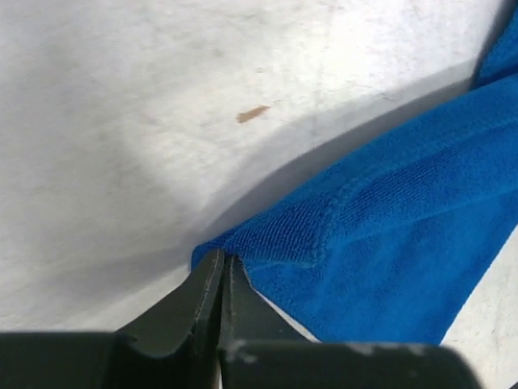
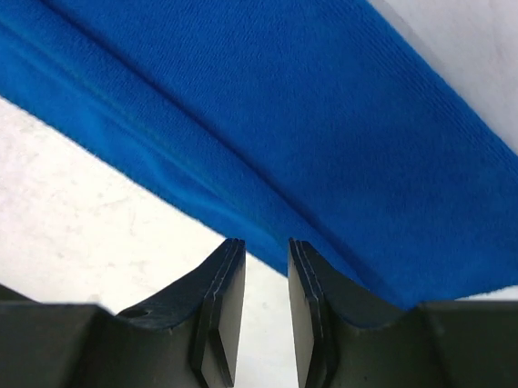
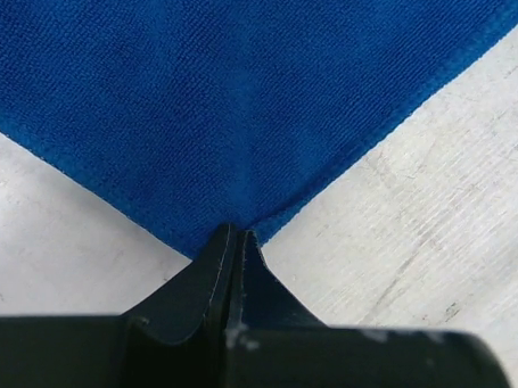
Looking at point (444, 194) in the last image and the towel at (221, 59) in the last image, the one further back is point (444, 194) in the last image.
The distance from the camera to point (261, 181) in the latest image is 15.0 cm.
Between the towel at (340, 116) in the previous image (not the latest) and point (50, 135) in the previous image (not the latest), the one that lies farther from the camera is point (50, 135) in the previous image (not the latest).
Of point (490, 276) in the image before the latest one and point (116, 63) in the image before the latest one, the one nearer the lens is point (116, 63) in the image before the latest one.
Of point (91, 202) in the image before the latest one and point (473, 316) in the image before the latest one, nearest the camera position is point (473, 316) in the image before the latest one.
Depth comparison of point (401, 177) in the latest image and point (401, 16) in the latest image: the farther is point (401, 177) in the latest image.
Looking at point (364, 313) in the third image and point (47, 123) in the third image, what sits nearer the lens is point (47, 123) in the third image.
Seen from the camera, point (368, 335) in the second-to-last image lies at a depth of 4.3 cm.
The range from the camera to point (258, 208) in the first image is 16.4 cm.
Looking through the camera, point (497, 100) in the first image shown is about 18.8 cm away.
